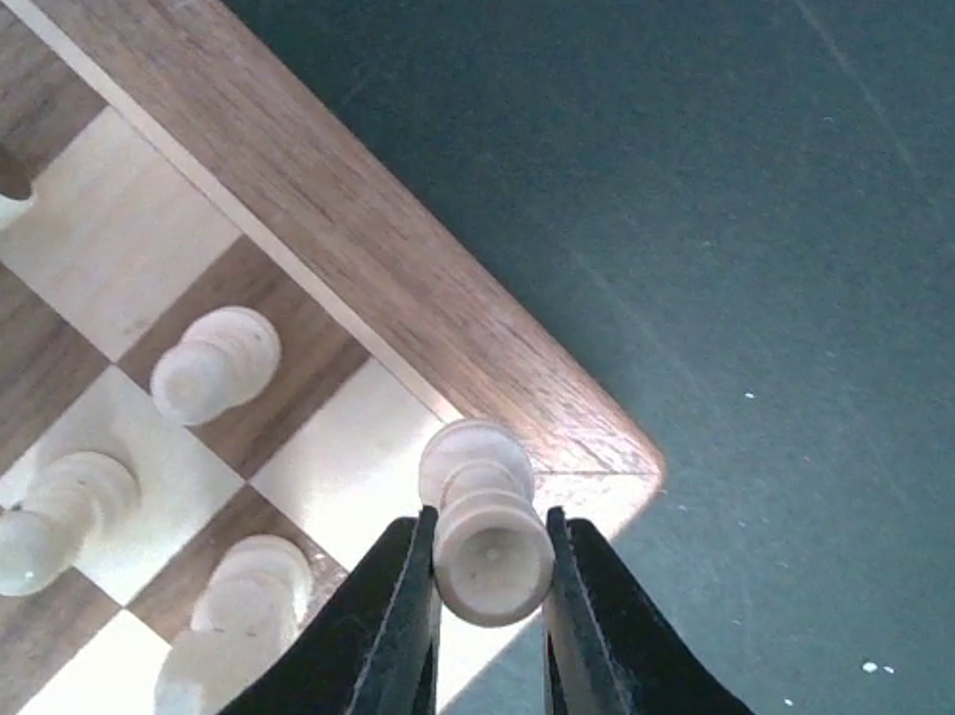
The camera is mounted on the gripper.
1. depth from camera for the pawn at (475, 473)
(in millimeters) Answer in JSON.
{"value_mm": 94}
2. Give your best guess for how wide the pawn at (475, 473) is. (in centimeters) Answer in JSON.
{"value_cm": 1.1}
